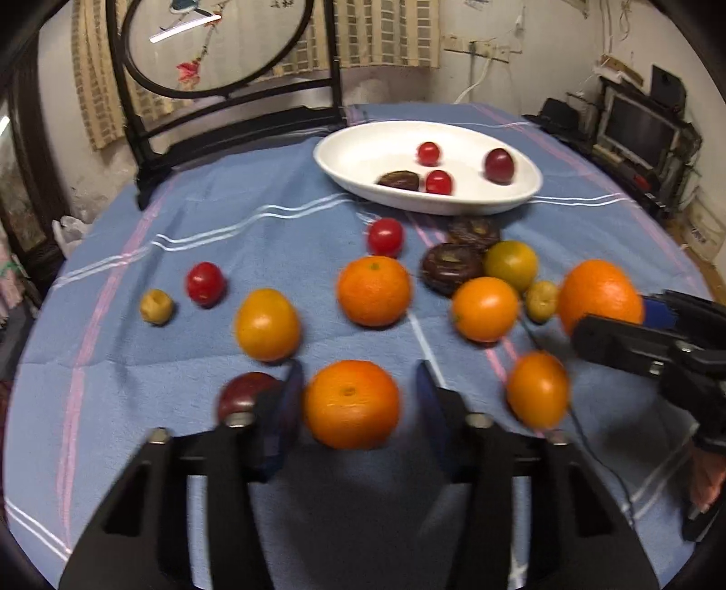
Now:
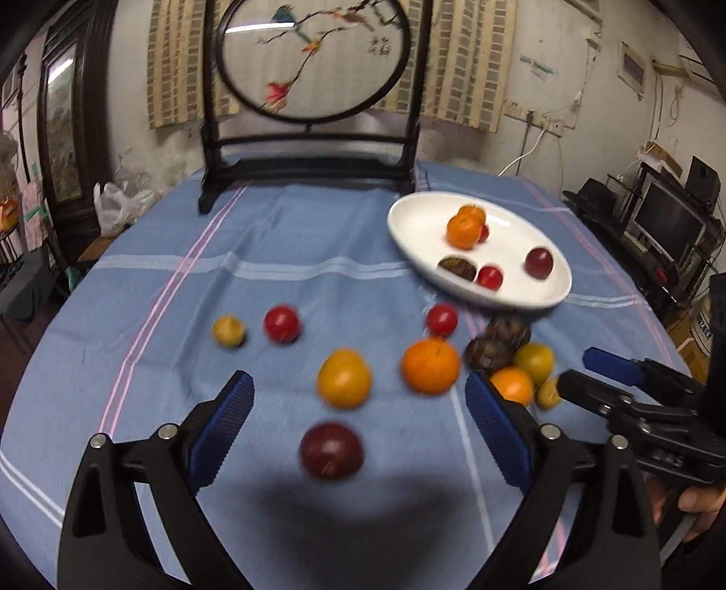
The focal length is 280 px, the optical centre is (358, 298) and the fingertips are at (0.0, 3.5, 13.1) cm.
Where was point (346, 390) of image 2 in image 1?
[266, 335]
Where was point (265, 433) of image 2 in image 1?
[195, 406]
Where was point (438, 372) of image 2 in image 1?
[381, 290]
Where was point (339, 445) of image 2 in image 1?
[254, 396]
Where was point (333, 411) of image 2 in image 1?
[262, 365]
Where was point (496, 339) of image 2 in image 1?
[456, 245]
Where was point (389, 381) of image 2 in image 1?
[329, 317]
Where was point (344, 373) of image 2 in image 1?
[260, 316]
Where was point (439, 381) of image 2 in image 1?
[383, 302]
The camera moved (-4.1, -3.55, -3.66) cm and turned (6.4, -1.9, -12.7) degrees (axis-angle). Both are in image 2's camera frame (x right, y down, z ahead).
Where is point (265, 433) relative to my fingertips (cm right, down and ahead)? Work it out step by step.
Match in image 1: (195, 406)
Lens distortion: too large to triangulate
Depth ≈ 16.5 cm
Right of the camera ≈ -6.3 cm
Down from the camera ≈ 9.1 cm
From the fingertips = (right, down, depth) − fingertips = (-6.3, 9.1, 16.5) − (0.0, 3.5, 13.1) = (-6.3, 5.6, 3.4) cm
Between the fingers? no
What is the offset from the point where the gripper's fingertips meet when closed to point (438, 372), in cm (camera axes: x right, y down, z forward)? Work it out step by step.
Match in image 1: (381, 290)
Lens distortion: too large to triangulate
Depth ≈ 18.4 cm
Right of the camera ≈ 5.6 cm
Down from the camera ≈ 5.2 cm
From the fingertips = (right, down, depth) − fingertips = (5.6, 5.2, 18.4) − (0.0, 3.5, 13.1) = (5.6, 1.7, 5.3) cm
Between the fingers? no
